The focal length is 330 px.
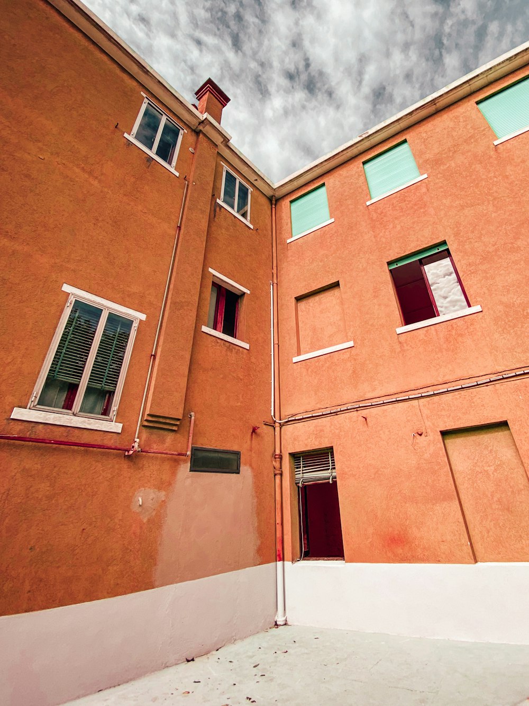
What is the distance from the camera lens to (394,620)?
552cm

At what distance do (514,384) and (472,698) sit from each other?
4.45m

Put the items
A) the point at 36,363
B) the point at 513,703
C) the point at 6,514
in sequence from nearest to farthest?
the point at 513,703 → the point at 6,514 → the point at 36,363

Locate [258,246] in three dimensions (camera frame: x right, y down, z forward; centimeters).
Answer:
(-17, -326, 1021)

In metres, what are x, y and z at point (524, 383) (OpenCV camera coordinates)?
(4.49, 0.53, 5.75)

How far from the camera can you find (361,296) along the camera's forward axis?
26.8 feet

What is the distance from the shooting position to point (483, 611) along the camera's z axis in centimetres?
495

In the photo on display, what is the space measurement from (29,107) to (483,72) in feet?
34.9

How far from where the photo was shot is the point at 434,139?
29.4ft

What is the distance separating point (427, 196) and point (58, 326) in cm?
866

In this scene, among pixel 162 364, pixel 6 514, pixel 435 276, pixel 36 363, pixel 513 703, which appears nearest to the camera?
pixel 513 703

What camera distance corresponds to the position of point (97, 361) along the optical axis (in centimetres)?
563

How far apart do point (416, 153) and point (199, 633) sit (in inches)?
468

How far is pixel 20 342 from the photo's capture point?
4883 millimetres

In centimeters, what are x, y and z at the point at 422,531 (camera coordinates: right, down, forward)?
(276, 311, 579)

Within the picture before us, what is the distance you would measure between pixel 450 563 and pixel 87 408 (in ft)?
21.0

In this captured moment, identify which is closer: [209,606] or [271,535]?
[209,606]

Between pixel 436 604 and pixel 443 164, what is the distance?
9.47 meters

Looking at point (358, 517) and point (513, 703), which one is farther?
point (358, 517)

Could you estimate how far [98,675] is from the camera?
4258 millimetres

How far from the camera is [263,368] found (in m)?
8.57

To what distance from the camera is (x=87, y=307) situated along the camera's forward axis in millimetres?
5746

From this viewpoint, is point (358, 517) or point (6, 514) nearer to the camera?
point (6, 514)
